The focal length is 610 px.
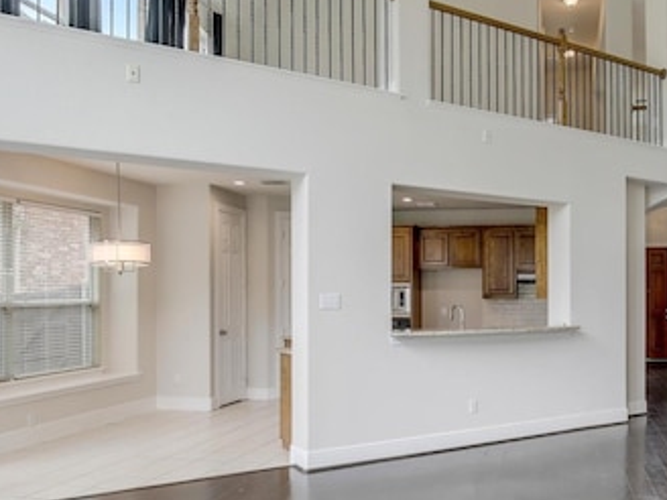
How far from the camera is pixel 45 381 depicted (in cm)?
639

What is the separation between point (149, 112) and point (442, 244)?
551 centimetres

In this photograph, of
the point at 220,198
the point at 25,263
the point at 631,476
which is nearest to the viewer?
the point at 631,476

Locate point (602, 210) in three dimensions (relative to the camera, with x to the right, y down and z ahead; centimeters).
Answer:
(270, -40, 577)

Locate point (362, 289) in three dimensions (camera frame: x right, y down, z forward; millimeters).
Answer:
(257, 315, 4780)

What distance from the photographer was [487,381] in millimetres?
5157

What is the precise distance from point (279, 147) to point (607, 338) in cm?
364

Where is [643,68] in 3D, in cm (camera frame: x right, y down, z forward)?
(332, -195, 618)

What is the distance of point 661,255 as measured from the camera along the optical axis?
11317mm

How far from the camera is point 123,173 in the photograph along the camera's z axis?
6.99 meters

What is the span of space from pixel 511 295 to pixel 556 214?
3.09 meters

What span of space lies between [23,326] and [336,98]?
3.72 meters

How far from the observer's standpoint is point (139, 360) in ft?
24.0

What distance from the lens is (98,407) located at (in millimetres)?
6716

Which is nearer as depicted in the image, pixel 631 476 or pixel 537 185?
pixel 631 476

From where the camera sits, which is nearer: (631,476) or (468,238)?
(631,476)

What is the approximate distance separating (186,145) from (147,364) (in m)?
3.82

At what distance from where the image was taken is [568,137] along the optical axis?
5.67m

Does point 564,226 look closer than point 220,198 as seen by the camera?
Yes

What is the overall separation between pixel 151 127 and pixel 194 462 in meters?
2.57

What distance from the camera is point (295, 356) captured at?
15.5 feet

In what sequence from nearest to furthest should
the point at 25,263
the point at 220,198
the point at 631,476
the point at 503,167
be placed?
the point at 631,476 < the point at 503,167 < the point at 25,263 < the point at 220,198

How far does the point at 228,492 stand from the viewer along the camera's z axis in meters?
4.15
